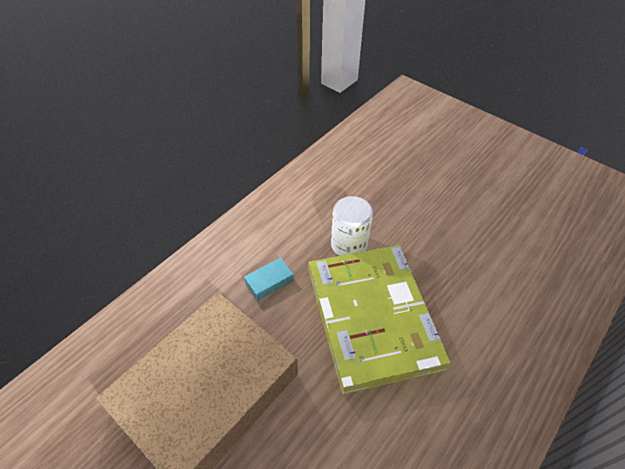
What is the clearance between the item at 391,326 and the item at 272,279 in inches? 1.3 inches
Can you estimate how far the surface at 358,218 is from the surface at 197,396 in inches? 15.9 inches
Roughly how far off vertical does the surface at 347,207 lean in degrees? 90°
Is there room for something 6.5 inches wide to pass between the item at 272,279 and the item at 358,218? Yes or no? no
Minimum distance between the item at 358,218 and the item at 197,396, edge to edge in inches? 9.2 inches
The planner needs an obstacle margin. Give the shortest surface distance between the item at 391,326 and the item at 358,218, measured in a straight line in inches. 0.3 inches
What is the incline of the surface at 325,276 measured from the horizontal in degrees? 0°
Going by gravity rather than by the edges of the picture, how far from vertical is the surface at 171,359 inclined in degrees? 90°
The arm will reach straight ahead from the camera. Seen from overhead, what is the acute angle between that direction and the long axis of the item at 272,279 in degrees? 56°
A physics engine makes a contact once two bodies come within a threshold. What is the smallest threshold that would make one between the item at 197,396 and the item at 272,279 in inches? 2.2 inches
